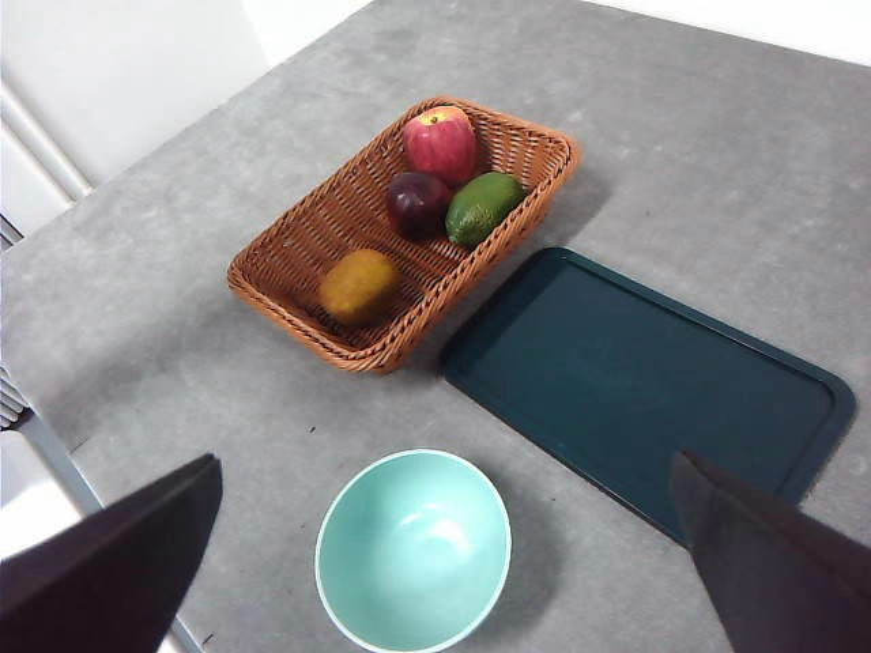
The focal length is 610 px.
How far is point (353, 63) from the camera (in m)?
0.824
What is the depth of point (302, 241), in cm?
57.4
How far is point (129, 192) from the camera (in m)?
0.746
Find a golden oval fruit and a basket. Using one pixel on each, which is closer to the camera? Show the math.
Golden oval fruit: pixel (359, 285), depth ≈ 50.4 cm
Basket: pixel (293, 264), depth ≈ 57.4 cm
Compare the depths: 50.4 < 57.4
Closer: golden oval fruit
